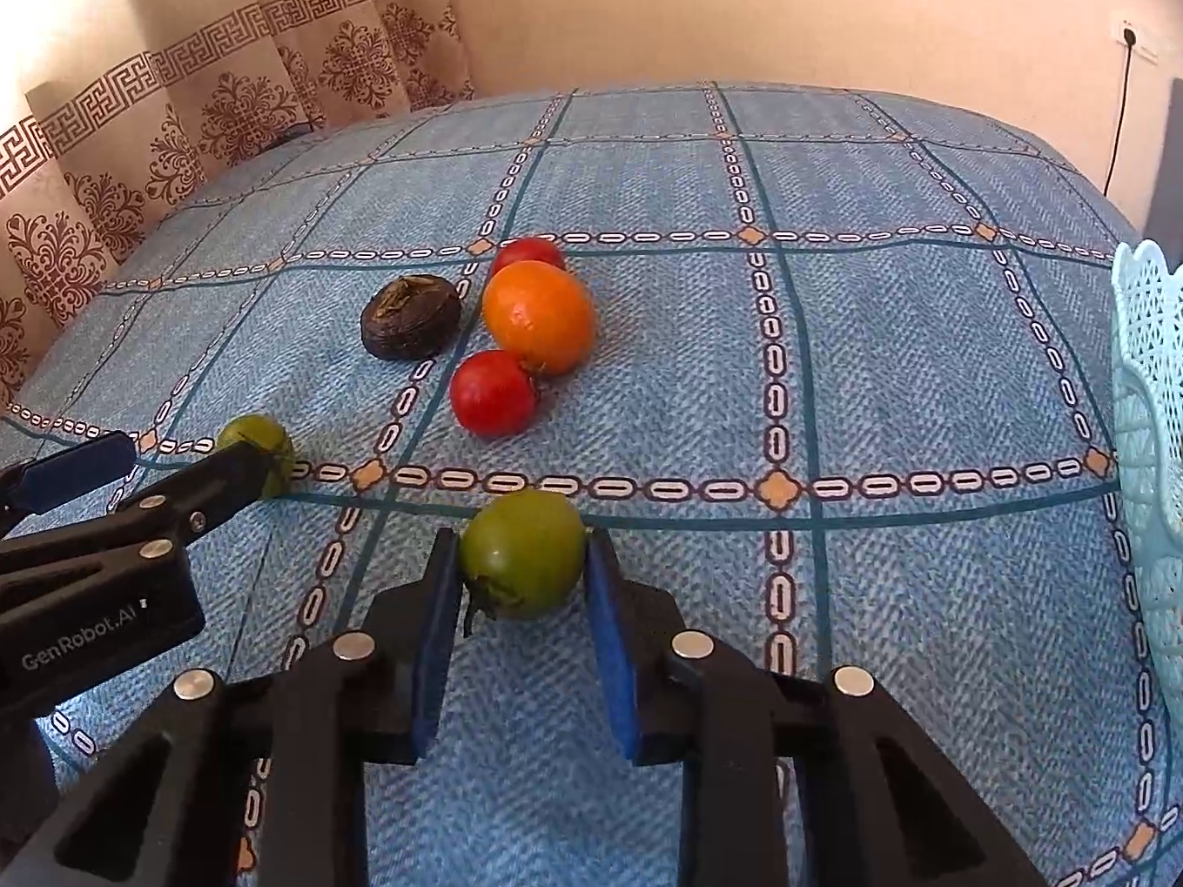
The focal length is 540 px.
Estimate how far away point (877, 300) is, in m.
0.166
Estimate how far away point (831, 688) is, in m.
0.061
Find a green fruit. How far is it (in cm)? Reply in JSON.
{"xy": [521, 550], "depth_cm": 10.6}
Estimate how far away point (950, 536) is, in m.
0.109
